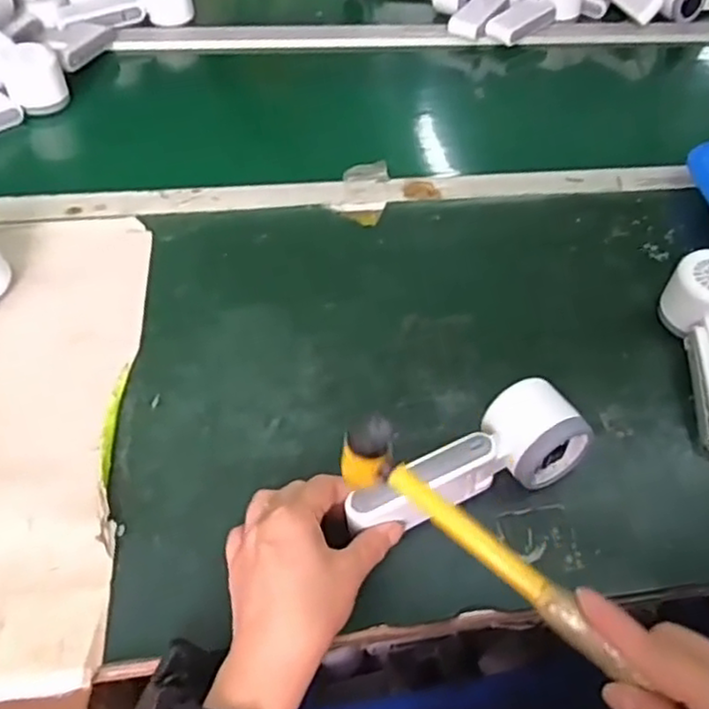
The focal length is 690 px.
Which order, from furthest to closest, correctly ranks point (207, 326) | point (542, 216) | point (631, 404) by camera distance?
point (542, 216)
point (207, 326)
point (631, 404)

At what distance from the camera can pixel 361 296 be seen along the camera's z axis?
0.595 m

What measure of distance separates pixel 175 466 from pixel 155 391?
73mm

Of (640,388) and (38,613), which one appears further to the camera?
(640,388)

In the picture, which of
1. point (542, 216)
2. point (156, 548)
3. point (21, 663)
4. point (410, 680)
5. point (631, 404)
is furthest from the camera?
point (410, 680)

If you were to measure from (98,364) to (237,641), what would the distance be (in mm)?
272

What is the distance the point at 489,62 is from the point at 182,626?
33.19 inches

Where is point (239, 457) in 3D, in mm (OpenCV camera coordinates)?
(-80, 74, 491)

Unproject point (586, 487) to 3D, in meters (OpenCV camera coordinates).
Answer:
(0.162, 0.093, 0.466)

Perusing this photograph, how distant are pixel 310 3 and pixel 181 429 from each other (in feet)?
5.473

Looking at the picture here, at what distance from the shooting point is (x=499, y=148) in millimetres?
1914

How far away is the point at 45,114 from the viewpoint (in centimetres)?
81.8

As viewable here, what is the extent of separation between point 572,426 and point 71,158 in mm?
697

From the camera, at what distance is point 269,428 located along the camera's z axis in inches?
19.96

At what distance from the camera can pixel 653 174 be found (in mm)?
730

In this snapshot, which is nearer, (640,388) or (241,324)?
(640,388)

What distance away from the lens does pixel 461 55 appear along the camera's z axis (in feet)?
3.201

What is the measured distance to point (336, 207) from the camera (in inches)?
26.86

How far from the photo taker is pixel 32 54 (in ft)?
2.592

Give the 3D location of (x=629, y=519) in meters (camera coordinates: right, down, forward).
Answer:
(0.184, 0.112, 0.446)

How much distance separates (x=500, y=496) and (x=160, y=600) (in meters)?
0.227

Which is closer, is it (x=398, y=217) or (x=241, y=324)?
(x=241, y=324)

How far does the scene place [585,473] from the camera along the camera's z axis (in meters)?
0.472
